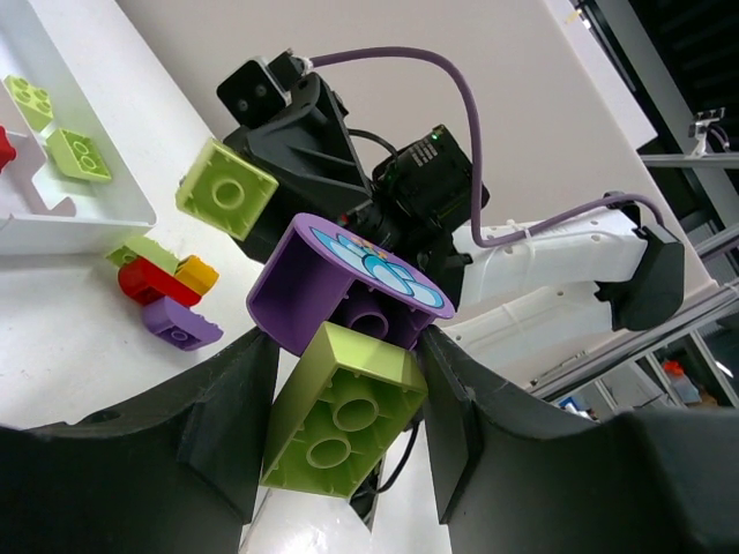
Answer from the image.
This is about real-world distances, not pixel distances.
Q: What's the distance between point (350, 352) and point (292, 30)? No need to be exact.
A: 30 in
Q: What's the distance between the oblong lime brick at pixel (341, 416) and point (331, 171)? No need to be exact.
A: 6 in
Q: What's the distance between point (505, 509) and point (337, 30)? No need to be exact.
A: 31 in
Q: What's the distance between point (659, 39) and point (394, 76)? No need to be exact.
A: 124 in
